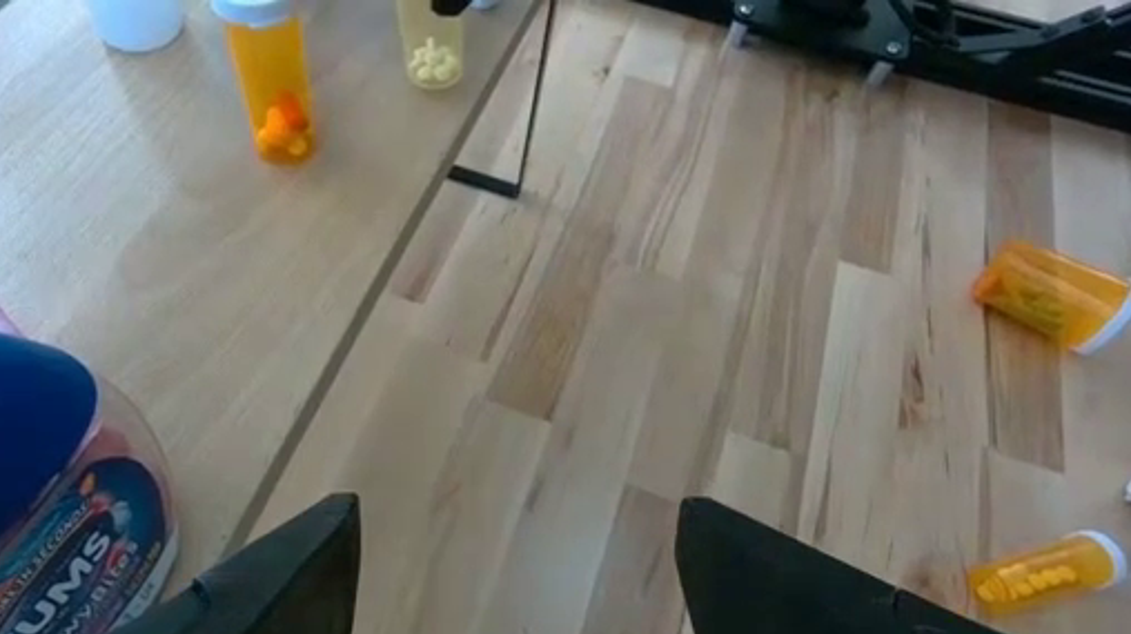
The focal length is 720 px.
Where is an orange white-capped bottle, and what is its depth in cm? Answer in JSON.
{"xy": [1069, 568], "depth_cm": 33.4}
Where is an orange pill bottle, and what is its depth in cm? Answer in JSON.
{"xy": [1074, 301], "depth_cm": 39.7}
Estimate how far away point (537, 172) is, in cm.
46.7
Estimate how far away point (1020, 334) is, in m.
0.422
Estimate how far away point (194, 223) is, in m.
0.243
